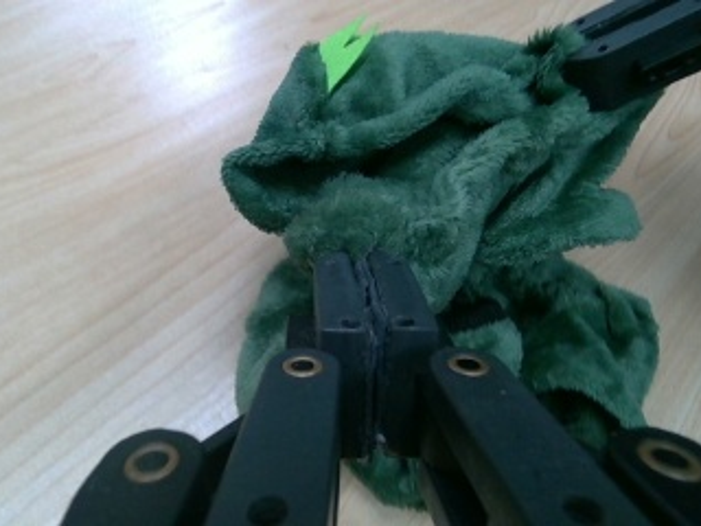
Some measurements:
What's the 3D distance the spot at pixel <469, 185> to the spot at pixel <95, 150>?
Answer: 20.5 cm.
i need the depth for the spot at pixel <406, 290>
Answer: 8.8 cm.
Checking: how far is the spot at pixel <469, 185> from my camera right now?
Answer: 12.9 cm.
Which of the spot at pixel <627, 255> or the spot at pixel <434, 264> is the shorter distance from the camera?
Answer: The spot at pixel <434, 264>.
How far is the spot at pixel <95, 150> from me, looking through this camera?
Answer: 24.1 cm.
